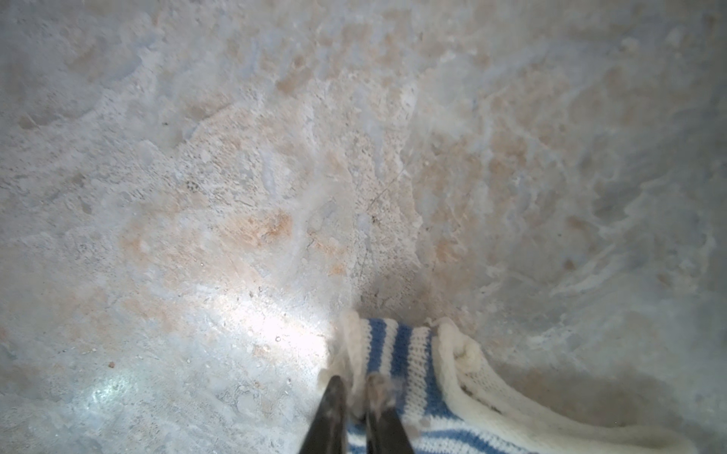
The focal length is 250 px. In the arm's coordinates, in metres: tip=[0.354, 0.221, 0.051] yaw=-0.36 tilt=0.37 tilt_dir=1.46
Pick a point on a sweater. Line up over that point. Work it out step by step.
Sweater: pixel (405, 354)
Going straight down, the gripper lands at: (349, 376)
Offset right in the image ≈ 0.023 m
Offset up in the image ≈ 0.007 m
Image right, in the arm's axes = (cos(yaw), sin(yaw)) = (cos(-0.36), sin(-0.36)) = (0.936, -0.352)
Image up, in the arm's axes = (-sin(yaw), cos(yaw)) = (0.352, 0.936)
Move = offset right × image right + offset up × image up = 0.023 × (0.936, -0.352) + 0.007 × (0.352, 0.936) = (0.024, -0.002) m
Target = tip + move = (0.354, 0.221) + (0.024, -0.002) = (0.378, 0.219) m
Length of the move = √(0.024² + (-0.002)²) = 0.024 m
Lined up before moving (within 0.02 m)? 0.024 ≥ 0.02, so no
